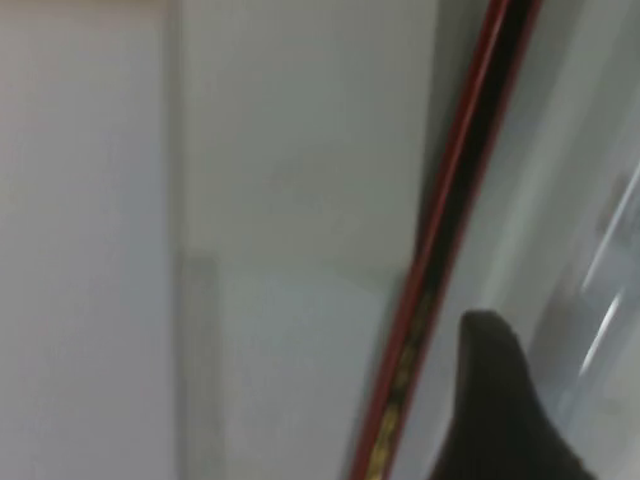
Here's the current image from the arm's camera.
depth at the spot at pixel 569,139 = 131 millimeters.
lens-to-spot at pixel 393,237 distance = 140 millimeters.
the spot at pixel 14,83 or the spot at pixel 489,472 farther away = The spot at pixel 14,83.
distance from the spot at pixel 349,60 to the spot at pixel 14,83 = 61 millimeters.
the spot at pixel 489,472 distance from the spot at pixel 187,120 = 88 millimeters.
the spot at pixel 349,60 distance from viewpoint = 130 millimeters.
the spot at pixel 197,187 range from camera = 142 millimeters.
